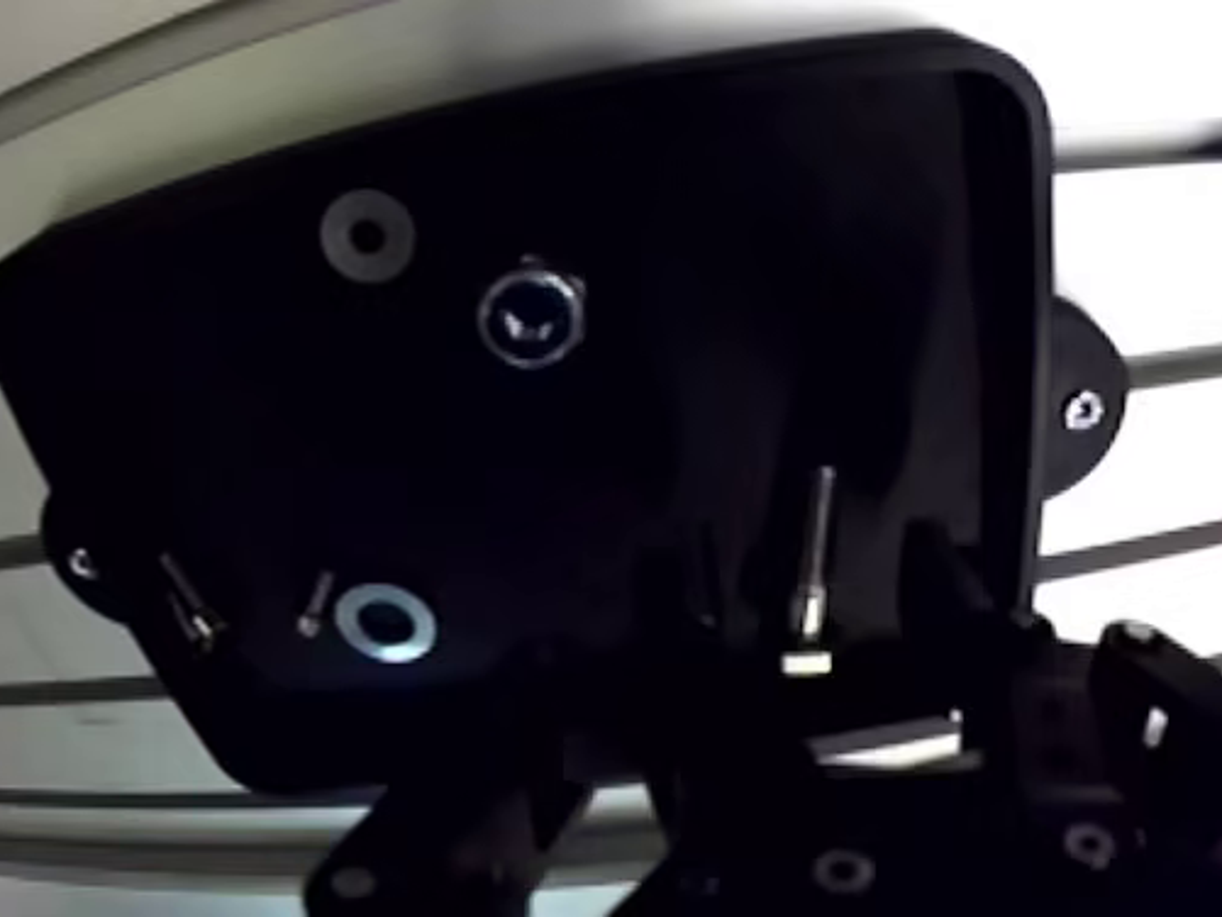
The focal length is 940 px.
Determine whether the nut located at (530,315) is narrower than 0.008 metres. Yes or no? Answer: No
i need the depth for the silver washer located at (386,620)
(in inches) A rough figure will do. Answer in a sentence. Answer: Looking through the camera, the silver washer located at (386,620) is about 8 inches away.
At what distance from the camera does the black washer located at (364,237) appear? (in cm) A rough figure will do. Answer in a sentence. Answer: Relative to the camera, the black washer located at (364,237) sits at a depth of 16 centimetres.
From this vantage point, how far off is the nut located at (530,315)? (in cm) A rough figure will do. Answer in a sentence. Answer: The camera is separated from the nut located at (530,315) by 16 centimetres.
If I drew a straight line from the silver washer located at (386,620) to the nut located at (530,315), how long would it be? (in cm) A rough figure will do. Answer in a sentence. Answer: The real-world distance between the silver washer located at (386,620) and the nut located at (530,315) is approximately 8 centimetres.
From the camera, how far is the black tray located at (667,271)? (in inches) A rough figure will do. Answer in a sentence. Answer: Seen from the camera, the black tray located at (667,271) lies at a depth of 6 inches.
